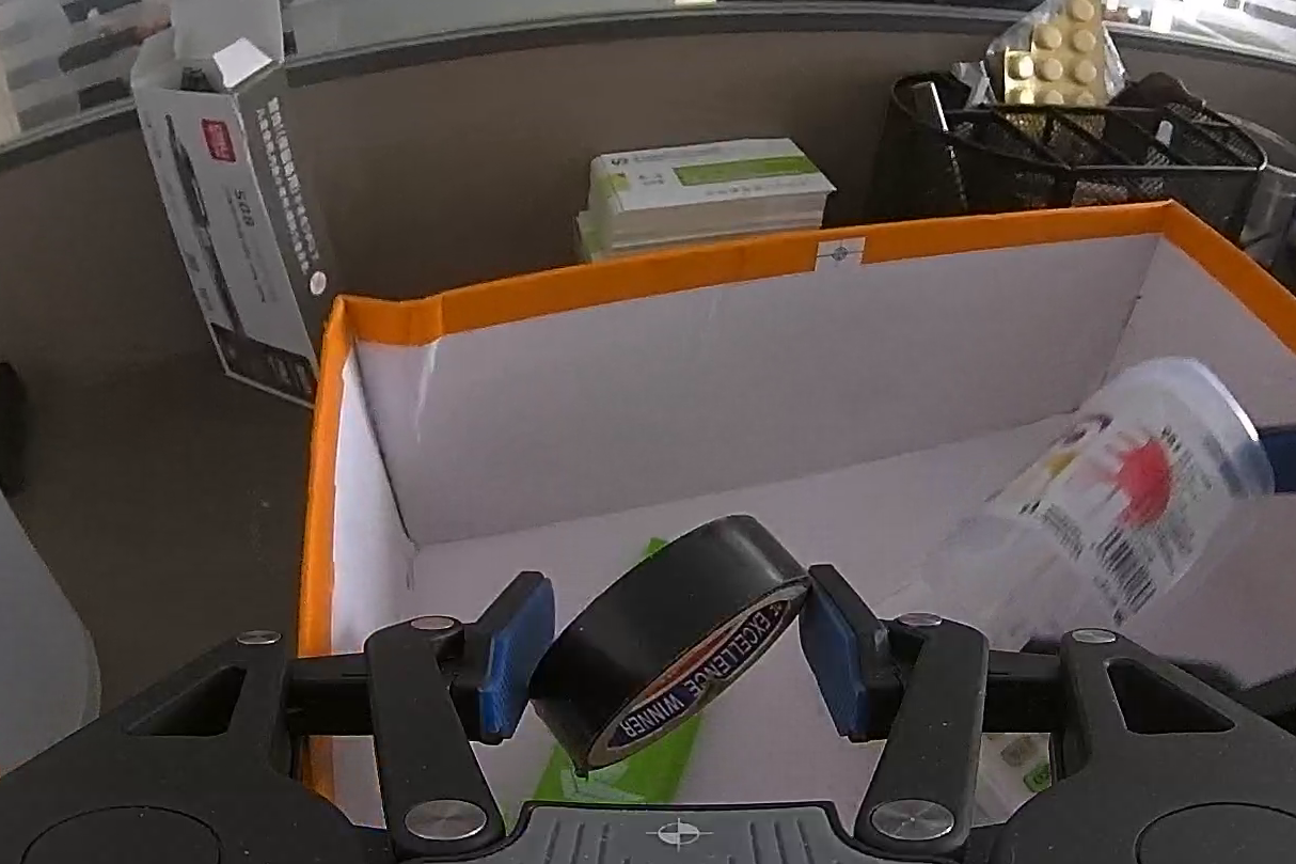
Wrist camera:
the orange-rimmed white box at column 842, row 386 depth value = 0.26 m
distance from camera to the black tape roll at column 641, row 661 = 0.11 m
